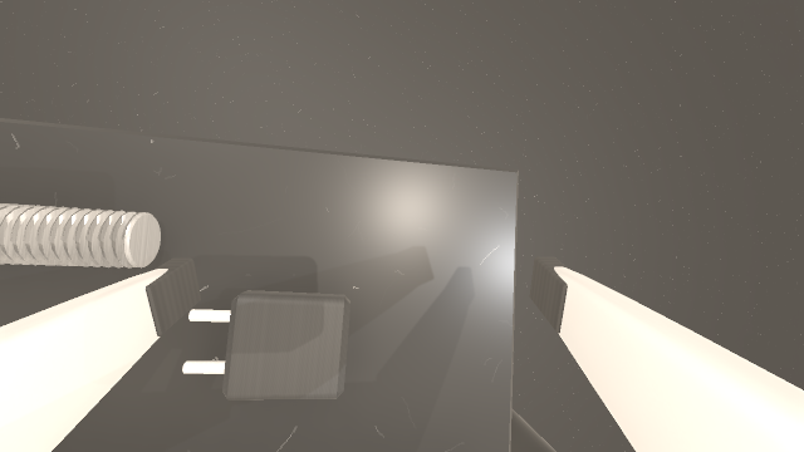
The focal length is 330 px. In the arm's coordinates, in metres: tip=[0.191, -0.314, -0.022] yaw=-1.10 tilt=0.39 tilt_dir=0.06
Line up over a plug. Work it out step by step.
Plug: pixel (280, 345)
Spot straight below the gripper: (360, 270)
Error right in the image ≈ -0.030 m
Error up in the image ≈ -0.025 m
Image right, in the arm's axes = (cos(yaw), sin(yaw)) = (cos(-1.10), sin(-1.10)) = (0.454, -0.891)
Image up, in the arm's axes = (-sin(yaw), cos(yaw)) = (0.891, 0.454)
Move = error right × image right + error up × image up = -0.030 × (0.454, -0.891) + (-0.025) × (0.891, 0.454) = (-0.036, 0.015) m
Target = tip + move = (0.191, -0.314) + (-0.036, 0.015) = (0.155, -0.299) m
Distance to move = √((-0.036)² + 0.015²) = 0.039 m
Lined up to begin with (within 0.02 m)? 0.039 ≥ 0.02, so no
